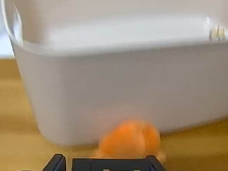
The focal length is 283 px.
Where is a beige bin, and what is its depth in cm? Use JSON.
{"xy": [142, 88], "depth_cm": 18.9}
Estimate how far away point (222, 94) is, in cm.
22.2
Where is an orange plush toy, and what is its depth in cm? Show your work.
Location: (129, 140)
Edges: (101, 137), (160, 142)
Apparent span = sqrt((160 - 101)**2 + (142 - 137)**2) = 59 px
Actual span ~ 4.6 cm
Distance = focal length * actual span / apparent span = 283 * 4.6 / 59 = 22.1 cm
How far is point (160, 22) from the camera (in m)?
0.386
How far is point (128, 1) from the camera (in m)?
0.359
